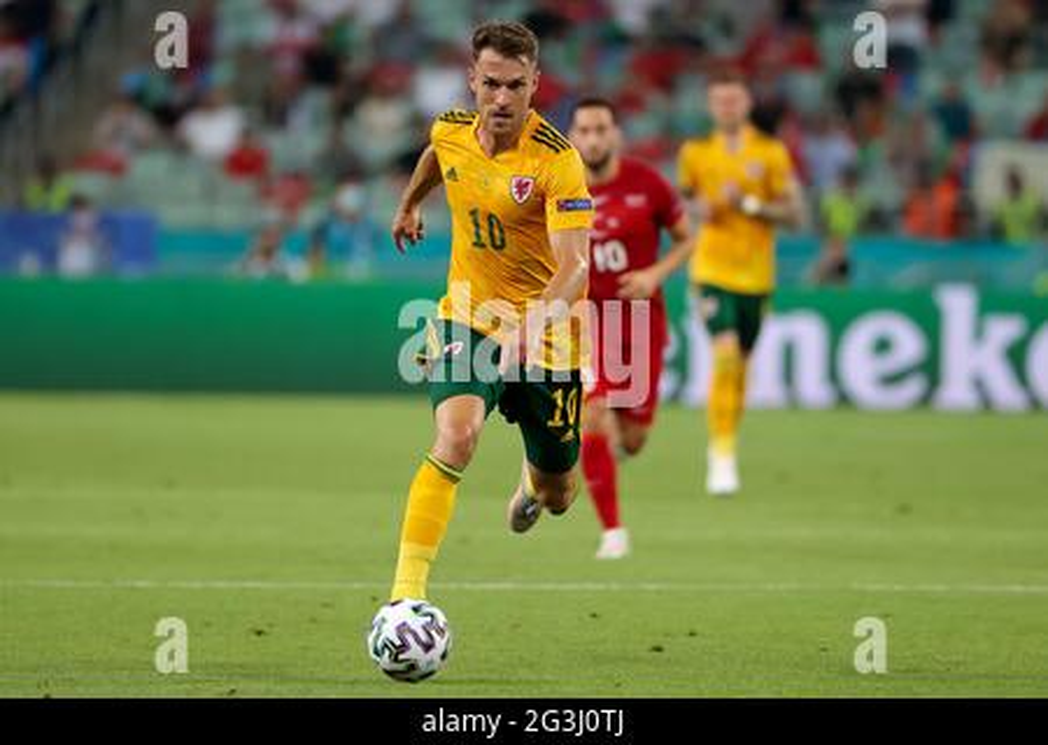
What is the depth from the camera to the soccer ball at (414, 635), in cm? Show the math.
Edges: (366, 640), (452, 640)
Physical span parallel to the image plane ≈ 30.3 cm
Apparent span = 452 − 366 = 86 px
Focal length ≈ 2500 px
Depth = focal length × physical span ÷ apparent span = 2500 × 30.3 ÷ 86 = 880.8 cm
